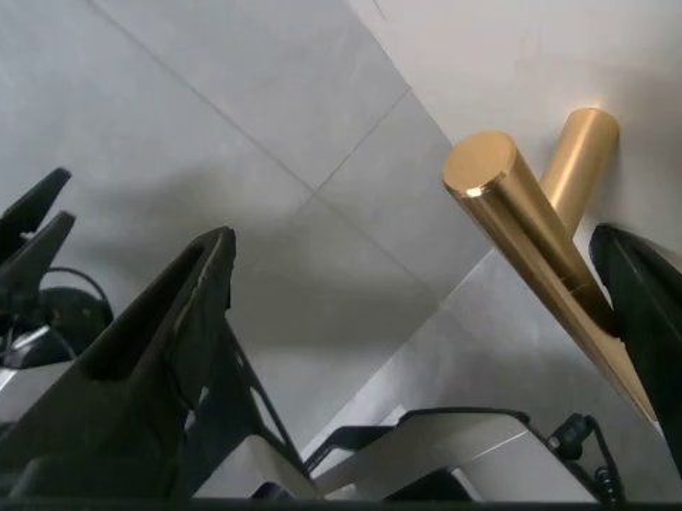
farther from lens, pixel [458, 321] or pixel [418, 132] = pixel [458, 321]
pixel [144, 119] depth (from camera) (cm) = 49.6
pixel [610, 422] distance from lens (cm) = 62.5
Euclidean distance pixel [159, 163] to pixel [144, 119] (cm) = 5.2
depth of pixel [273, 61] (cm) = 49.6
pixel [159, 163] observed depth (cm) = 53.0
